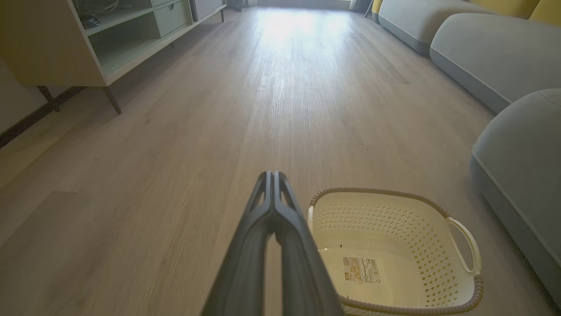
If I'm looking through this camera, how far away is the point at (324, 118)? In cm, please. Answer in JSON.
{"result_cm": 99.0}
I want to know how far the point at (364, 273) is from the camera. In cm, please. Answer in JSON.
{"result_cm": 49.0}
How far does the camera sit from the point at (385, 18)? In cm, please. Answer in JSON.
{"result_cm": 222.3}
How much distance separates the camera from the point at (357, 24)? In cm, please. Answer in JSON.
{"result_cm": 245.6}
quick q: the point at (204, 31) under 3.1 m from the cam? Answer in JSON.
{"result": true}
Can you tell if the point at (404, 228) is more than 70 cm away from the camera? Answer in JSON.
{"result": false}
